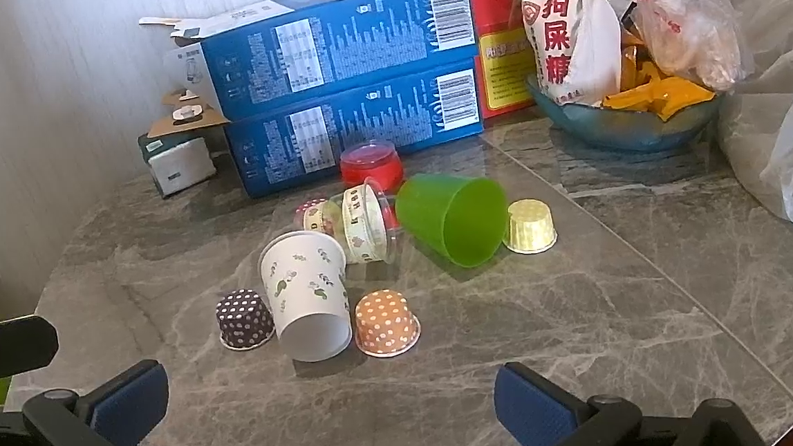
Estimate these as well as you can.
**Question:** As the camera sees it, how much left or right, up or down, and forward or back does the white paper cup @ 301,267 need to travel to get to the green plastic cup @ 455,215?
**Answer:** 120 mm right, 41 mm up, 31 mm forward

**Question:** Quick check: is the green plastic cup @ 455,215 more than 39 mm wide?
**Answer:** Yes

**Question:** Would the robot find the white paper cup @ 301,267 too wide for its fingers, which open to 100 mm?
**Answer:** No

